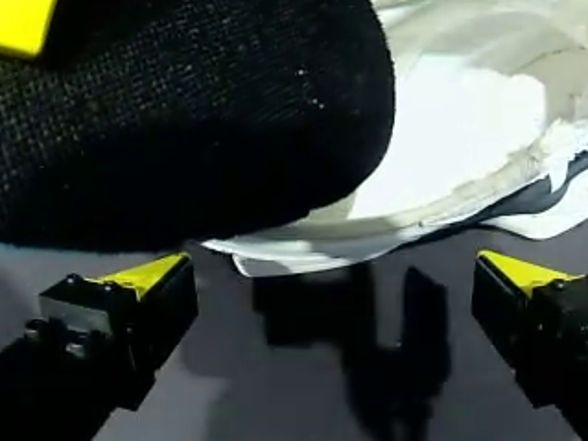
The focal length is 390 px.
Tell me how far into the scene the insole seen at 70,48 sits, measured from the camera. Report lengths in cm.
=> It's about 4.1 cm away.
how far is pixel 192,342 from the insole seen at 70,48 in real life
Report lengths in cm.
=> Looks like 18.7 cm.
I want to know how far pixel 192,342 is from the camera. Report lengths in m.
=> Roughly 0.203 m from the viewpoint.
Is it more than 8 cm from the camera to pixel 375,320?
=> yes
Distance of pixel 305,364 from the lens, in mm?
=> Roughly 194 mm.
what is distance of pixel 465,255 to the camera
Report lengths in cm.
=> Depth: 18.8 cm.
